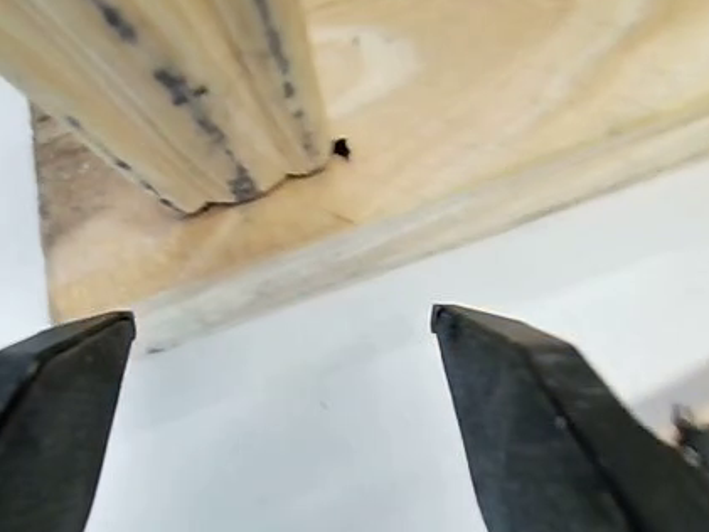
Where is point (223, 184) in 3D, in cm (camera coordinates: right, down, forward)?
(-3.2, -2.0, 12.3)

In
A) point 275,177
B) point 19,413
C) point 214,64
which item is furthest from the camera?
point 275,177

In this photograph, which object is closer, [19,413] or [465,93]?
[19,413]

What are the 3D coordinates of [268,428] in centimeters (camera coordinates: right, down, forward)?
(-2.0, 3.7, 11.5)

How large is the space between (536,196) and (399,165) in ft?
0.11

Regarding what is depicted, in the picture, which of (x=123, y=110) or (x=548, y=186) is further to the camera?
(x=548, y=186)

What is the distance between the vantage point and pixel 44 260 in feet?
0.44

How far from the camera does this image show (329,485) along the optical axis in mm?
112

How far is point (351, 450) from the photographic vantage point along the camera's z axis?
4.48 inches

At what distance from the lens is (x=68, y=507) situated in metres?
0.07

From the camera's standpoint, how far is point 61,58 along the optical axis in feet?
0.27

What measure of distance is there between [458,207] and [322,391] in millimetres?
56

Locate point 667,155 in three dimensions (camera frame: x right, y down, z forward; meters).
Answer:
(0.077, -0.027, 0.137)

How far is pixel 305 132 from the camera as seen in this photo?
12.2 cm

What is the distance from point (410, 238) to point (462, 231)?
0.01 m

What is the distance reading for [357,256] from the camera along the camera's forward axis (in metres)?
0.13

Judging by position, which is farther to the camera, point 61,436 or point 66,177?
point 66,177

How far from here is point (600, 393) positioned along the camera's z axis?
0.07 m

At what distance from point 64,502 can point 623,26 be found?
168mm

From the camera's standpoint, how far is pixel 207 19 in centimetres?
8.6

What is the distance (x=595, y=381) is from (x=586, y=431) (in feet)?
0.04

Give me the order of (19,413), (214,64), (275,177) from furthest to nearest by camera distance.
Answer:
(275,177), (214,64), (19,413)
